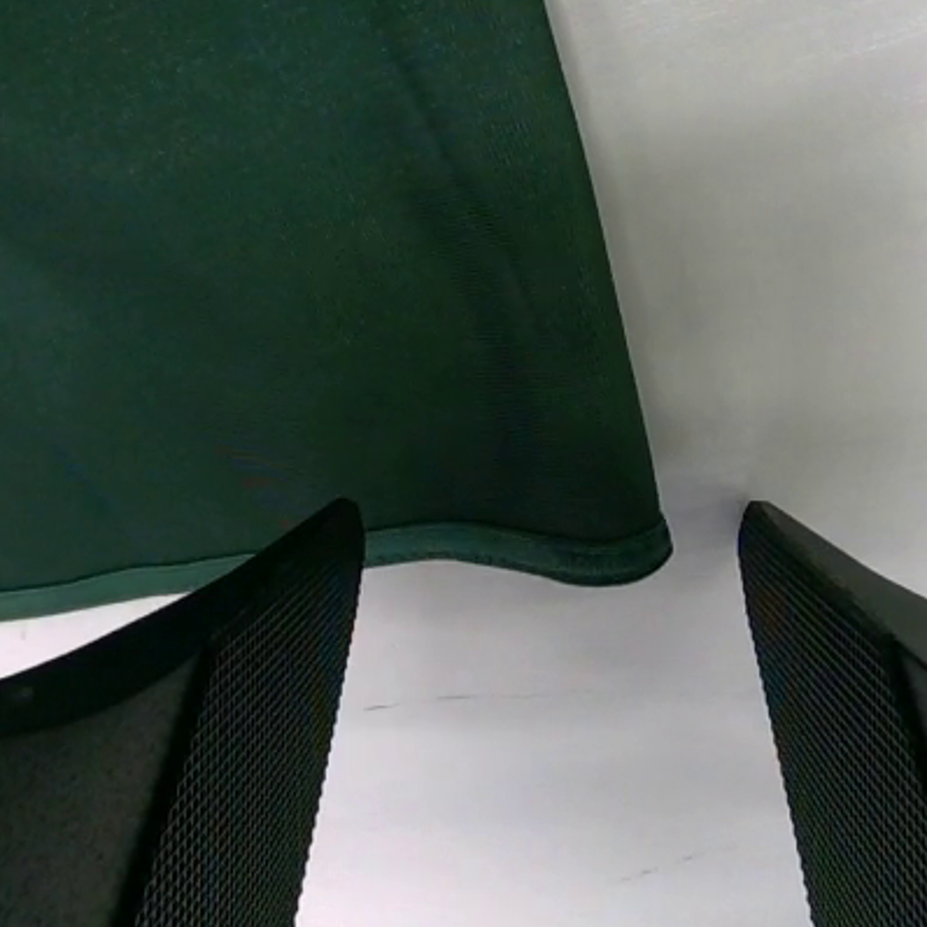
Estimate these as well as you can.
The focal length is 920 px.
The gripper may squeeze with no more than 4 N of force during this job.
Query: The napkin at [173, 199]: how far in front of the fingers, along the direction the hand points? Report lengths in inches. Number only.
Result: 1.3
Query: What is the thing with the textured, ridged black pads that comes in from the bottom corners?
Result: A robot gripper's fingers
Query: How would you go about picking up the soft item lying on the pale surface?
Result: Pinch it gently near its corner or hemmed edge and lift slowly so it doesn't slip.
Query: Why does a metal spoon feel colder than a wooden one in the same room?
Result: Metal conducts heat away from your hand faster than wood does.
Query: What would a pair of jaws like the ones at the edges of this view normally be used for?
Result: They close around things to grip and move them.
Query: Does the napkin at [173, 199] appear on the left or right relative to the tool tip?
Result: left
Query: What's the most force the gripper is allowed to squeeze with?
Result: 4 N
